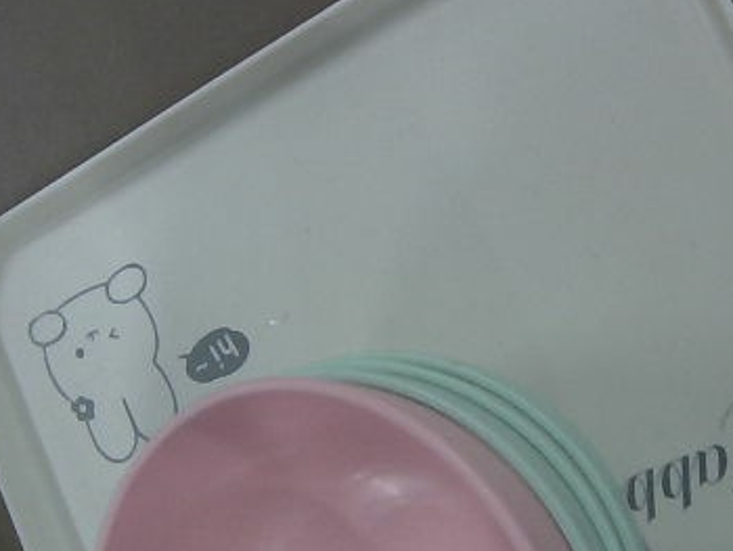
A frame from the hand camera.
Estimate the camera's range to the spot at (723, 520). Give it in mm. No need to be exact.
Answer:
About 267 millimeters
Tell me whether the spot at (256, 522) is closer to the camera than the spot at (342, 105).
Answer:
Yes
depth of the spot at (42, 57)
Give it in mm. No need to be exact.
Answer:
About 371 millimeters
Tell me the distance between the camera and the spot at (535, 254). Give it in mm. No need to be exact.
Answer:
About 288 millimeters
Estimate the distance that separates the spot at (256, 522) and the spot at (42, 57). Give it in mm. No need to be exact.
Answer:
About 202 millimeters
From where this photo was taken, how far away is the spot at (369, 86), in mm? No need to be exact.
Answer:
About 309 millimeters
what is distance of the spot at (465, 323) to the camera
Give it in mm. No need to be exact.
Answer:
About 300 millimeters
